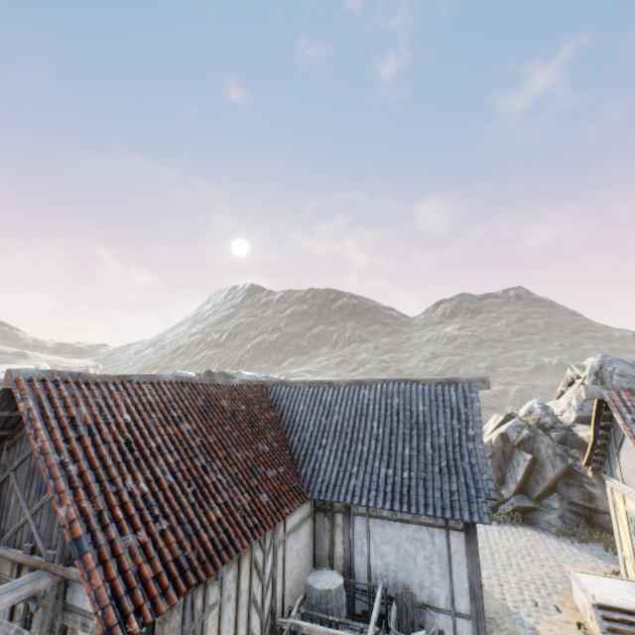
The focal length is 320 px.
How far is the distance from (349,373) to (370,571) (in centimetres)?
6427

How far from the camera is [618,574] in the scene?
33.1ft

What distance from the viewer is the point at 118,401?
634cm

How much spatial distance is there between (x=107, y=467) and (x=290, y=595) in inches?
213

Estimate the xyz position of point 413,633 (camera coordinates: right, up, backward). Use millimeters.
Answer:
(2051, -6769, -6801)

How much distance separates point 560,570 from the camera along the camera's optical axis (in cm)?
1042

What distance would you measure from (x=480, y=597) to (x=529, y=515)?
922 cm

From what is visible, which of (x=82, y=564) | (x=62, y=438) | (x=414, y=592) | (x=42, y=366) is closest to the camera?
(x=82, y=564)

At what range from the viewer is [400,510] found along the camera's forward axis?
745 cm

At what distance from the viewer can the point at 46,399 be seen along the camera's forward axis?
5.31m

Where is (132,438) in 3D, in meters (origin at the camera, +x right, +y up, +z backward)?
(-3.46, -2.25, -5.93)

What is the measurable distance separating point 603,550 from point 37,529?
56.7 ft

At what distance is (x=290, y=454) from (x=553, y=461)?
12.7m

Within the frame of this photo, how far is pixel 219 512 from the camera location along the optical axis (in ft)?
19.5

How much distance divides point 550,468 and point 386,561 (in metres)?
10.7

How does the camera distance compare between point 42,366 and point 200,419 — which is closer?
point 200,419

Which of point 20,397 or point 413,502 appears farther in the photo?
point 413,502

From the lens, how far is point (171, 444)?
6.47 metres

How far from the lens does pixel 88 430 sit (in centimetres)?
538

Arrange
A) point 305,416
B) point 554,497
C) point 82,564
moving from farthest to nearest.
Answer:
point 554,497 → point 305,416 → point 82,564

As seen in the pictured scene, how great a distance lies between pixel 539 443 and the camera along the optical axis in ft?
50.6

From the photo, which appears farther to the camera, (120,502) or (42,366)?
(42,366)

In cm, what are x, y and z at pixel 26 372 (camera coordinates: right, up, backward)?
(-490, -93, -535)
